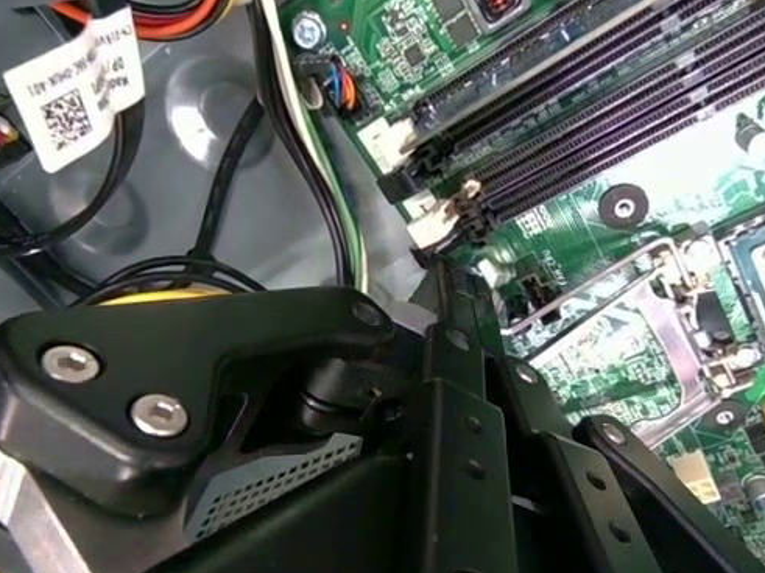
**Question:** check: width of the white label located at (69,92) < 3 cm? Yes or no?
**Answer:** yes

